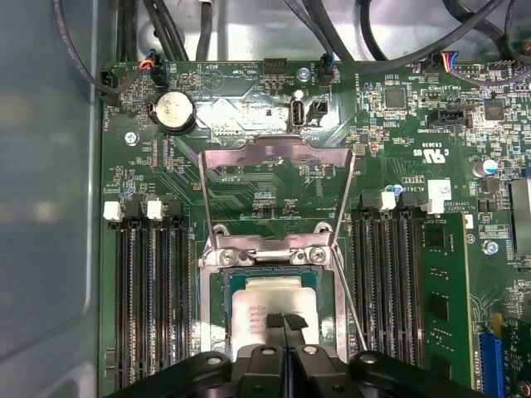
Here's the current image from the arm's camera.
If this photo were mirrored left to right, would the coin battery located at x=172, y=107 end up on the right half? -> yes
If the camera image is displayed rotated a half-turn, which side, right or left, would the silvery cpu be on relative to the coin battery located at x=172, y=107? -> left
